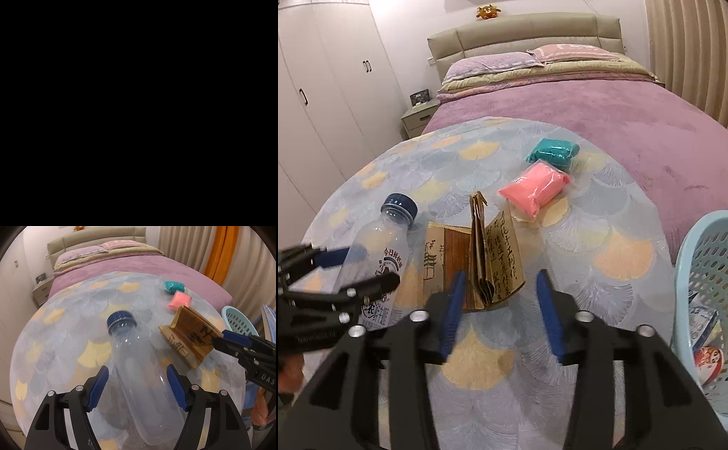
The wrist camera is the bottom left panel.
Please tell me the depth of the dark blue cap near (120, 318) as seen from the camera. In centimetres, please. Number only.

12.7

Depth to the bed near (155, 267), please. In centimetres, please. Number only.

86.8

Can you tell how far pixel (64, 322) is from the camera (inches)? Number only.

6.9

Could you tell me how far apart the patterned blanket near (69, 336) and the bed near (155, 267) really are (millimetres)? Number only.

1053

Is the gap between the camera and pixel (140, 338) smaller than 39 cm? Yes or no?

Yes

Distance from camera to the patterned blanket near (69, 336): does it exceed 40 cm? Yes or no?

No

